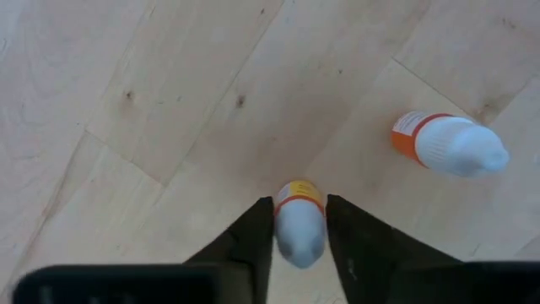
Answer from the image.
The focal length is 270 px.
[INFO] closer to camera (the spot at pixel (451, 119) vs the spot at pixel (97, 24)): spot at pixel (451, 119)
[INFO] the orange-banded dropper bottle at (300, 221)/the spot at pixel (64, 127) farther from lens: spot at pixel (64, 127)
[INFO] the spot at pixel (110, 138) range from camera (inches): 5
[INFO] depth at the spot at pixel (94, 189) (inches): 5
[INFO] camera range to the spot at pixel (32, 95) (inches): 5
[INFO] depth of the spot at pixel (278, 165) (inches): 5
